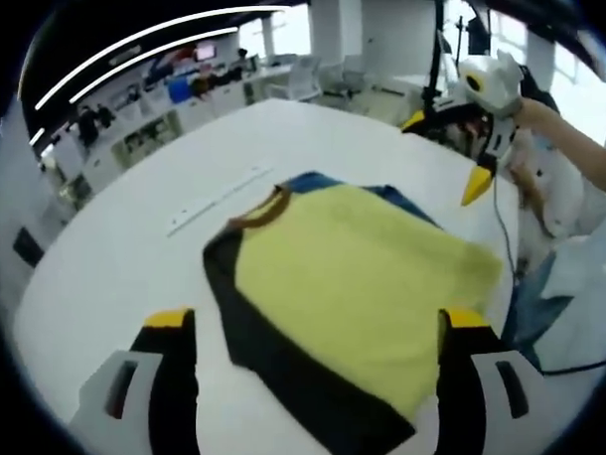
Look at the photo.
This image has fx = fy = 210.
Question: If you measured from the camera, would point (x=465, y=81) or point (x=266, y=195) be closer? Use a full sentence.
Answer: In the depth comparison of point (x=465, y=81) and point (x=266, y=195), the closer one is point (x=465, y=81).

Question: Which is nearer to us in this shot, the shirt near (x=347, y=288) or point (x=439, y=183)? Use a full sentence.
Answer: Depth-wise, of the shirt near (x=347, y=288) and point (x=439, y=183), the nearer is the shirt near (x=347, y=288).

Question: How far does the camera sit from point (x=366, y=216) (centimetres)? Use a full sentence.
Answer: The camera sees point (x=366, y=216) at a depth of 35.3cm.

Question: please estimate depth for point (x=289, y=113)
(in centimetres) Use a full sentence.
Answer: Point (x=289, y=113) has a depth from the camera of 76.5cm.

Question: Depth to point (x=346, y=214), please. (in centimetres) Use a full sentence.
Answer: The depth of point (x=346, y=214) is 36.0cm.

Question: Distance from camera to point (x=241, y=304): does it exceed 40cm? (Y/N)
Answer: N

